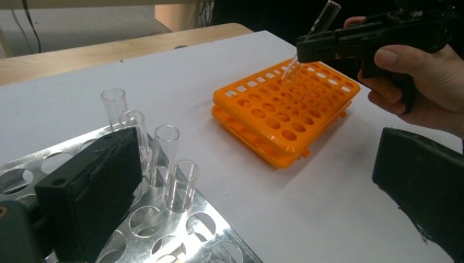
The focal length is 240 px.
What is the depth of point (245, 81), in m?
0.33
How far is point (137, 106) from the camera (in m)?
0.32
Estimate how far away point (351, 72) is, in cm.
107.7
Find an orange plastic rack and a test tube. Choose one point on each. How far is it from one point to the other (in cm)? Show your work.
Orange plastic rack: pixel (276, 114), depth ≈ 28.9 cm
Test tube: pixel (113, 95), depth ≈ 16.2 cm
Difference across the image ≈ 13.6 cm
Depth difference = 28.9 − 16.2 = 12.7 cm
Total distance = √(difference across the image² + depth difference²) = √(13.6² + 12.7²) = 18.6 cm
